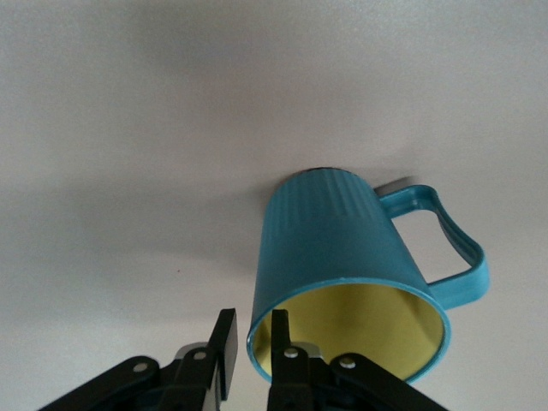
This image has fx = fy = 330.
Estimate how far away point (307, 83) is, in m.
0.17
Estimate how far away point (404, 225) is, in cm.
21.6
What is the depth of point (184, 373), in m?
0.11
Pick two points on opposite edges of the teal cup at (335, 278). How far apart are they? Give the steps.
True span ≈ 9.2 cm
Edge pixels: (258, 268), (476, 298)
Apparent span = sqrt((476 - 258)^2 + (298 - 268)^2) = 220 px
